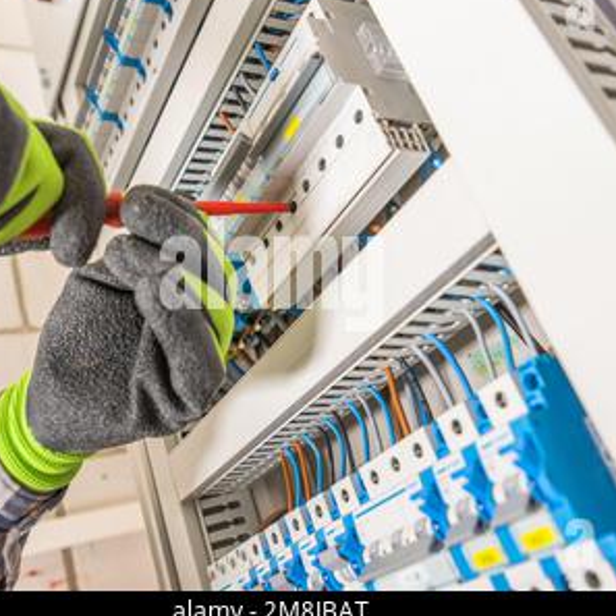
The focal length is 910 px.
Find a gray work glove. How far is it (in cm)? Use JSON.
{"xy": [125, 345], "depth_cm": 53.2}
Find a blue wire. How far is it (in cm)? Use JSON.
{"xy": [502, 330], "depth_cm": 48.9}
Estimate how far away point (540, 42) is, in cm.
40.8
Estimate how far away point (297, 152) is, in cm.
57.3
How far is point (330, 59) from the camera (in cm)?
53.2
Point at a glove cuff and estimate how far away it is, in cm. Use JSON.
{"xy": [28, 449], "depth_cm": 57.2}
